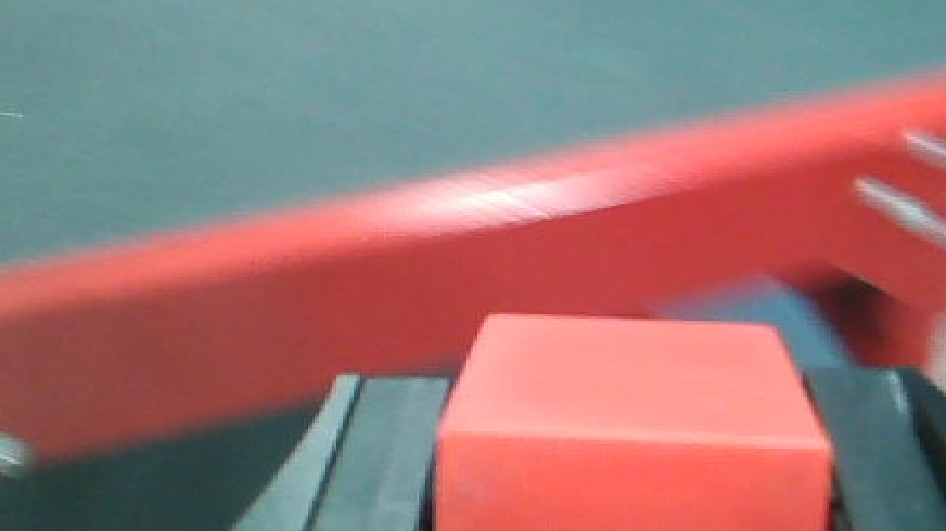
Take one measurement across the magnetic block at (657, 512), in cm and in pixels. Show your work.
Actual span ~ 3.3 cm
Edge pixels: (437, 512), (827, 512)
Span in the image = 827 - 437 = 390 px
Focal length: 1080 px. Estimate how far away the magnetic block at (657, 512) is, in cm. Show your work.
Depth = focal length * actual span / span in the image = 1080 * 3.3 / 390 = 9.1 cm
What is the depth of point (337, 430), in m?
0.10
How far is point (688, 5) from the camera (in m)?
0.67
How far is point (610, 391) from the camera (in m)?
0.10
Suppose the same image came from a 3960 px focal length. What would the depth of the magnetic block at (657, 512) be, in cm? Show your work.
Depth = focal length * actual span / span in the image = 3960 * 3.3 / 390 = 33.5 cm
